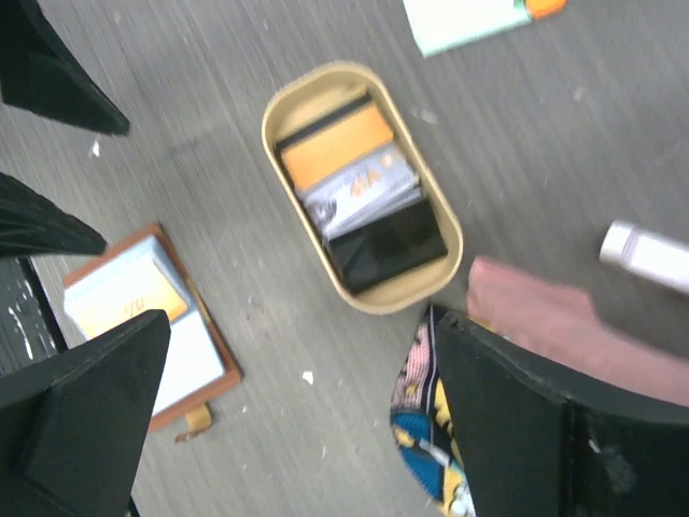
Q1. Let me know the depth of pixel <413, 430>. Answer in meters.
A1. 0.359

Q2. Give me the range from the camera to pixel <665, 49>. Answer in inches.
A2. 15.5

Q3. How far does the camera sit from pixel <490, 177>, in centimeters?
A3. 39.4

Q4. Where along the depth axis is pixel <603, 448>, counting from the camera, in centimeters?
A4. 6.8

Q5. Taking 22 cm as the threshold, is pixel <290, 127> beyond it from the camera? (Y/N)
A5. Y

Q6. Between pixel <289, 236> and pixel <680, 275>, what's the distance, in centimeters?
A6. 30.2

